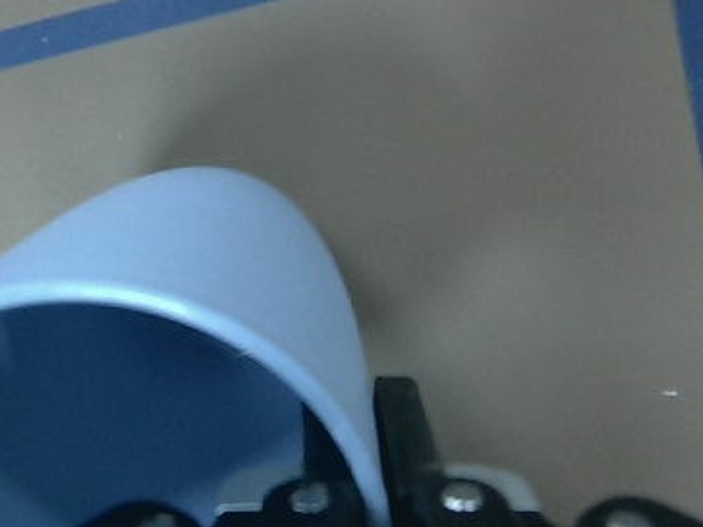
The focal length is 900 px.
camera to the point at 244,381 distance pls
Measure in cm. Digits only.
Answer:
23.7
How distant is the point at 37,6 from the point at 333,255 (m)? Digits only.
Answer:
0.099
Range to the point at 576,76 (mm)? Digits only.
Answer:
220
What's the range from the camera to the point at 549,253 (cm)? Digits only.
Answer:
23.0
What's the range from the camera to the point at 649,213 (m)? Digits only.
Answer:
0.226
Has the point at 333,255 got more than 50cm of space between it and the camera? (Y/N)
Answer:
N.
